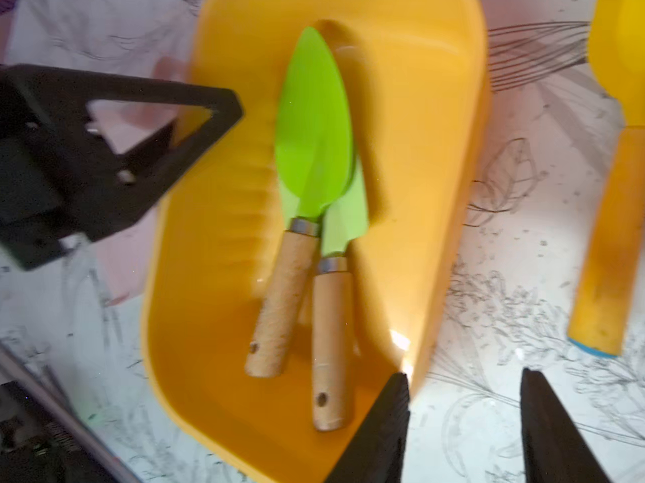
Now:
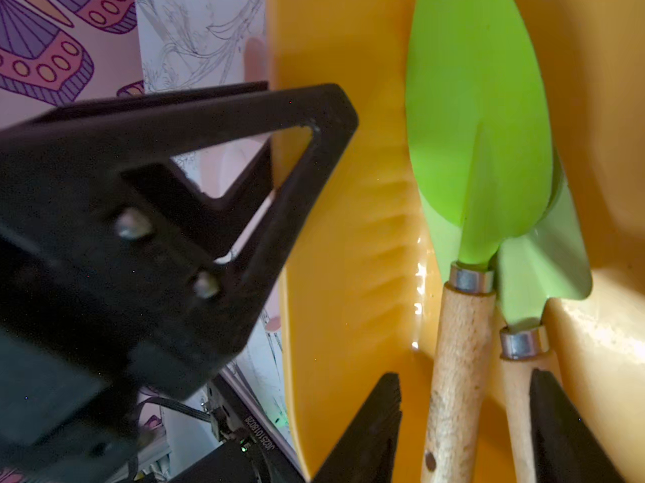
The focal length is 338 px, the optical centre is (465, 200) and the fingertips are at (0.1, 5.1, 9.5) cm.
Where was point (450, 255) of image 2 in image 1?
[291, 213]
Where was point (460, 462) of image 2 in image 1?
[277, 345]
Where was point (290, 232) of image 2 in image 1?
[183, 165]
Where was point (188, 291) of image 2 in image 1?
[115, 174]
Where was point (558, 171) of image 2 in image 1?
[354, 165]
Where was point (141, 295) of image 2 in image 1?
[90, 165]
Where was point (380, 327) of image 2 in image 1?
[233, 270]
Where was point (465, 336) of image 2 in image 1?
[292, 259]
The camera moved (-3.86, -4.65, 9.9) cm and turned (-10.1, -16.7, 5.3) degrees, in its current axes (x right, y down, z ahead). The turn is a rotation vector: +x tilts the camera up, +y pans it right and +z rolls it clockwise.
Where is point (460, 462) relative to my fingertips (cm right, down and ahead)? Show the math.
Same point in image 1: (277, 345)
Lens distortion: small
With the camera's turn undone = (277, 345) rotated by (10.1, 16.7, -5.3) degrees = (406, 278)
Parallax in y = 278 − 462 = -184 px
Pixels from centre = 278 − 200 = 78 px
Depth = (focal length × move down − pixels from centre × move ahead) / parallax = (338 × (-4.65) − 78 × 9.9) / (-184) = (-1571.7 − 772.2) / (-184) = -2343.9 / (-184) = 12.7 cm
Right of the camera ≈ -0.2 cm
Down from the camera ≈ 9.2 cm
Offset = (right, down, depth) − fingertips = (-0.2, 9.2, 12.7) − (0.1, 5.1, 9.5) = (-0.3, 4.1, 3.2) cm
Between the fingers? no
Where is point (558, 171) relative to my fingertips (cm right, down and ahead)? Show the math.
Same point in image 1: (354, 165)
Lens distortion: small
With the camera's turn undone = (354, 165) rotated by (10.1, 16.7, -5.3) degrees = (449, 112)
Parallax in x = 449 − 558 = -109 px
Pixels from centre = 449 − 465 = -16 px
Depth = (focal length × move right − pixels from centre × move ahead) / parallax = (338 × (-3.86) − (-16) × 9.9) / (-109) = (-1304.68 − (-158.4)) / (-109) = -1146.28 / (-109) = 10.5 cm
Right of the camera = (x − centre x) × depth / focal length = (558 − 465) × 10.5 / 338 = 2.9 cm
Down from the camera = (y − centre y) × depth / focal length = (171 − 200) × 10.5 / 338 = -0.9 cm
Offset = (right, down, depth) − fingertips = (2.9, -0.9, 10.5) − (0.1, 5.1, 9.5) = (2.8, -6.0, 1.0) cm
Between the fingers? no
